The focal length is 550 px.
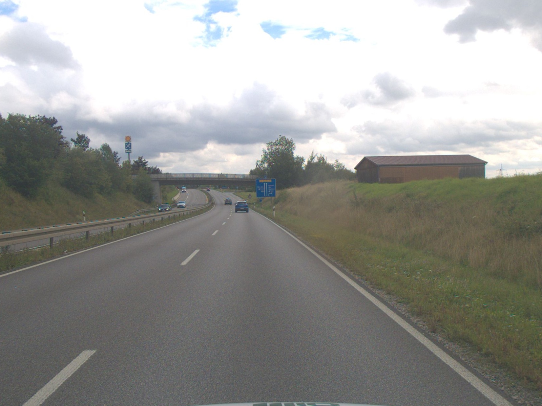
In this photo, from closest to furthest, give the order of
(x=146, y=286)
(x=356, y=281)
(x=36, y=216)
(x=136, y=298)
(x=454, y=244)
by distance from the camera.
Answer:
(x=136, y=298) < (x=146, y=286) < (x=356, y=281) < (x=454, y=244) < (x=36, y=216)

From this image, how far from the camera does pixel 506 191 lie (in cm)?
1845

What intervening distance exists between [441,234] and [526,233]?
4.22m

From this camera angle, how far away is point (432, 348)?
226 inches

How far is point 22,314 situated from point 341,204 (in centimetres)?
3702

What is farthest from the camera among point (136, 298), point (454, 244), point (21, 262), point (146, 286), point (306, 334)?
point (454, 244)

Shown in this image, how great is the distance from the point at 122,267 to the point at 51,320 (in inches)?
233

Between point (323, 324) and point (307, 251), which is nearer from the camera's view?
point (323, 324)

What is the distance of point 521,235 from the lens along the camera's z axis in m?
14.6

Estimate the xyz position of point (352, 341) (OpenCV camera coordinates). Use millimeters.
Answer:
(904, 1474, 6122)

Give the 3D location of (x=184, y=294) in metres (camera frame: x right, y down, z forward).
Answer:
(-1.46, 1.46, 9.18)

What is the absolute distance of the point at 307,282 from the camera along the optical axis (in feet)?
34.6

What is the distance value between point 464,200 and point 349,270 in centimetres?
1050

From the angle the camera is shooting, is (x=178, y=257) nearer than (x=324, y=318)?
No

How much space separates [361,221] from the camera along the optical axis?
1184 inches

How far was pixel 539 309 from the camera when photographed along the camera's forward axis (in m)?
9.02

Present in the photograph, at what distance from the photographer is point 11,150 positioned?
56753 millimetres

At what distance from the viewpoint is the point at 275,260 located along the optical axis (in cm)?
1451

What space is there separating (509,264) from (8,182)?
54198mm

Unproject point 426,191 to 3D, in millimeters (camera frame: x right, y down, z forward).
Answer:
(7687, -550, 27067)

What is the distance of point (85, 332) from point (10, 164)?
188 feet

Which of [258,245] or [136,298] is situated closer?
[136,298]

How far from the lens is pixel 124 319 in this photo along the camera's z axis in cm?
712
